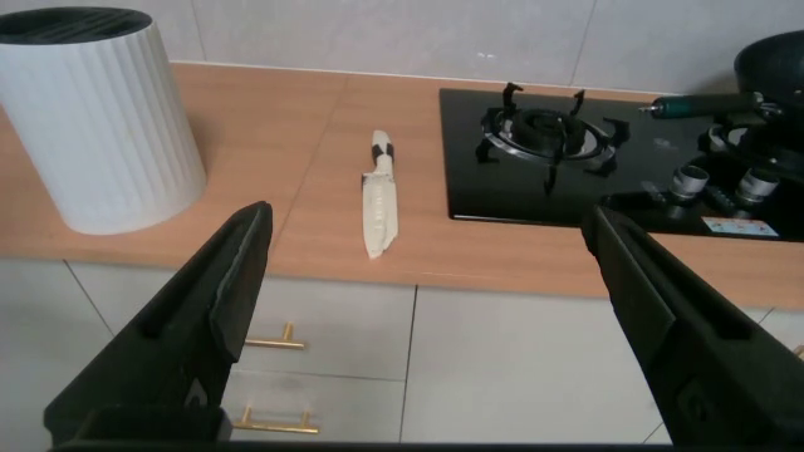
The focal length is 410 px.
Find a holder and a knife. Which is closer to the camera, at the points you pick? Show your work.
Holder: at (93, 119), depth ~ 36.9 cm
Knife: at (378, 206), depth ~ 49.3 cm
Comparison: 36.9 < 49.3
Closer: holder
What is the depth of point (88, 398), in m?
0.068
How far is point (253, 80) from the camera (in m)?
0.803
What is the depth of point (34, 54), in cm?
32.5
